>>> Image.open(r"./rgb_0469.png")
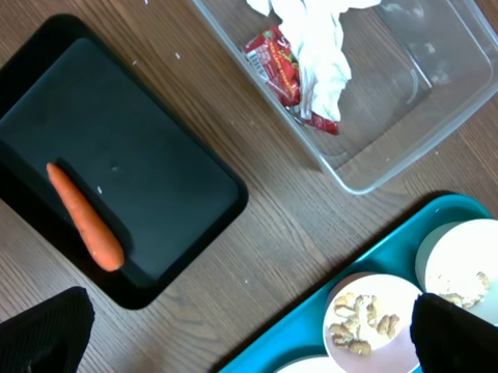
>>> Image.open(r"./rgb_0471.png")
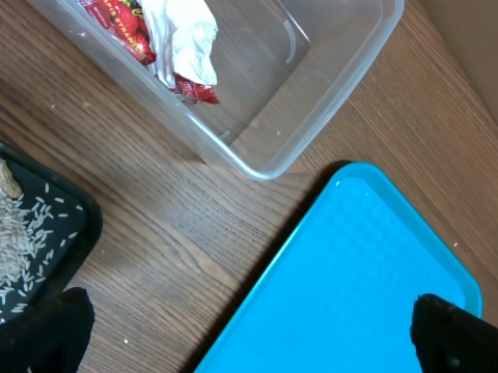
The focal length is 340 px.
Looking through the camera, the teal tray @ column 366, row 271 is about 36.1 centimeters away.
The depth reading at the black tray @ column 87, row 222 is 24.4 centimeters.
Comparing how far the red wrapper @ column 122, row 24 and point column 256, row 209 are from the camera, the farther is point column 256, row 209.
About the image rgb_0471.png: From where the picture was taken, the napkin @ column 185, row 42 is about 22.8 centimeters away.
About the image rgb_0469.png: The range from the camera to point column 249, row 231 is 39.2 centimeters.
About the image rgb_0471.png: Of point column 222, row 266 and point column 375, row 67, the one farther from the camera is point column 375, row 67.
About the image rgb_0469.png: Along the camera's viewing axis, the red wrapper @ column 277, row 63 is 35.3 centimeters out.
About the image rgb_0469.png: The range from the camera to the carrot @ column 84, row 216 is 36.5 centimeters.
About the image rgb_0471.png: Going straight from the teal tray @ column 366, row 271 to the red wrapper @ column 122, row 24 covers 32.3 centimeters.
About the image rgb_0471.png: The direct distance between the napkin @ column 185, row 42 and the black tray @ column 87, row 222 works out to 14.4 centimeters.
